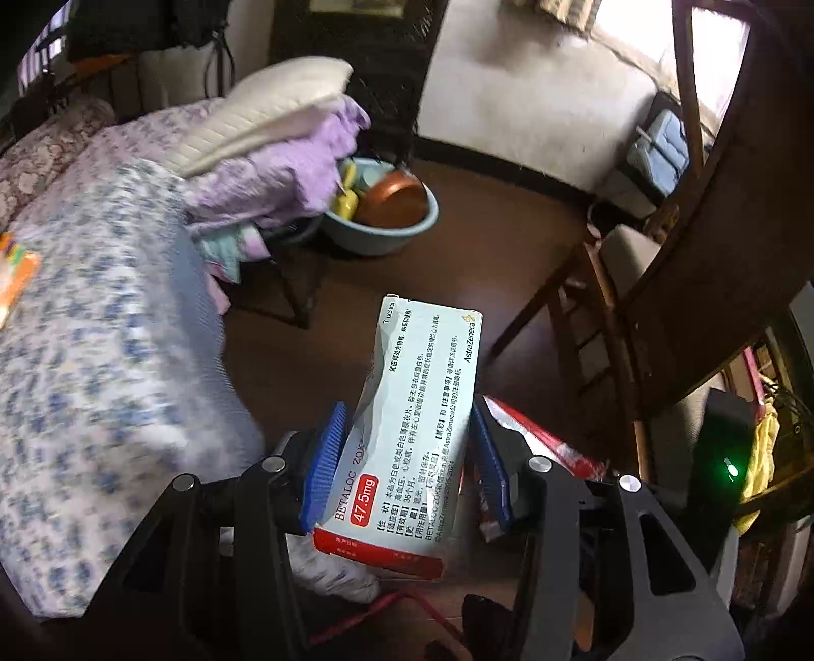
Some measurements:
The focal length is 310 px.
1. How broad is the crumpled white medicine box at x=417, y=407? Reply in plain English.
My estimate is 0.039 metres.
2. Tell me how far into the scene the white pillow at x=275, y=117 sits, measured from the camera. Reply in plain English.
The camera is 0.383 metres from the white pillow at x=275, y=117.
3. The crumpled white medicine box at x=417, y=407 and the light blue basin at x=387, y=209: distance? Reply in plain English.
Roughly 0.782 metres in a straight line.
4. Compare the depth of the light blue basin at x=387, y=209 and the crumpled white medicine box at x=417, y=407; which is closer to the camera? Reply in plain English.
That's the crumpled white medicine box.
